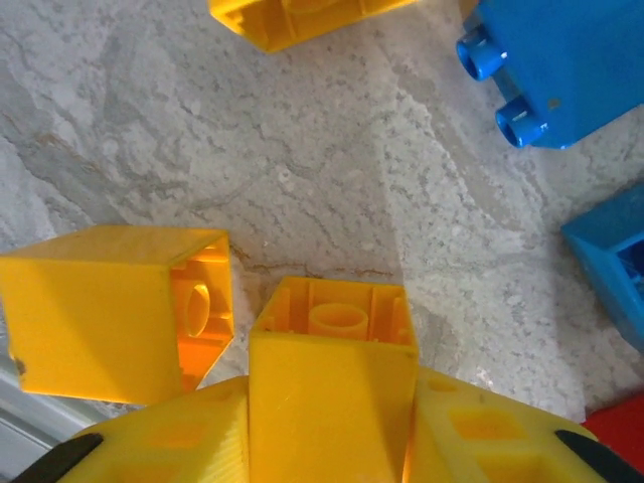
I need the depth offset of the spot at pixel x=133, y=152 relative to the blue brick at x=574, y=60, please. Give it in centimeters. Round it.
=> 3 cm.
Which is farther away in this picture, the yellow brick at x=332, y=322 or the spot at pixel x=451, y=454?
=> The yellow brick at x=332, y=322.
How far back from the lens is the spot at pixel x=515, y=152? Give it in centimeters. Round it.
=> 9 cm.
Give me the range from the camera to the spot at pixel x=171, y=373. Give it in centimeters. Round it.
=> 8 cm.
Between the blue brick at x=574, y=60 and the spot at pixel x=171, y=373, how far is it? Give it in centimeters. Round it.
=> 10 cm.
Tell me how far into the scene the spot at pixel x=157, y=249 sits, measured from the camera. Give it in centimeters. Round it.
=> 9 cm.
Give the 3D distance separating the spot at pixel x=157, y=249 and the yellow brick at x=332, y=322. Give it in centimeters. Round it.
=> 4 cm.
Not the pixel distance, the real one: how far is the spot at pixel x=315, y=122 from the spot at pixel x=133, y=152? Give it in centimeters. Round it.
=> 5 cm.
